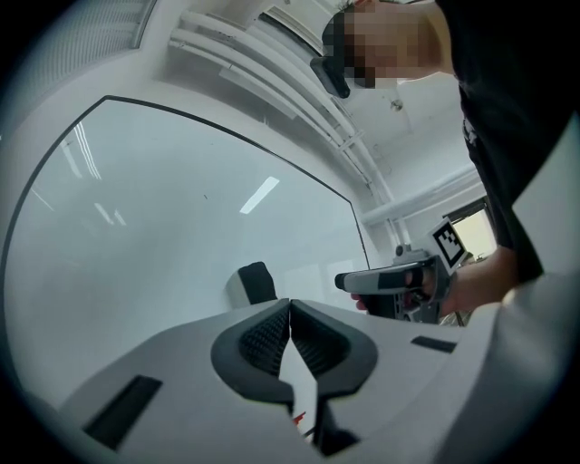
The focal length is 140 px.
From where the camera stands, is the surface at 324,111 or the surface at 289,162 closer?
The surface at 289,162.
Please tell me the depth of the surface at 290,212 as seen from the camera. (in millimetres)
~411 mm.
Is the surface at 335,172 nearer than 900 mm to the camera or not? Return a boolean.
False
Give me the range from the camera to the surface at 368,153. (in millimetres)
~1670 mm.
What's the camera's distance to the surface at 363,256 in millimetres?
~701 mm.
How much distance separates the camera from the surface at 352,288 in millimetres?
~147 mm.
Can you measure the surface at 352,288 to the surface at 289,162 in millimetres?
~522 mm.
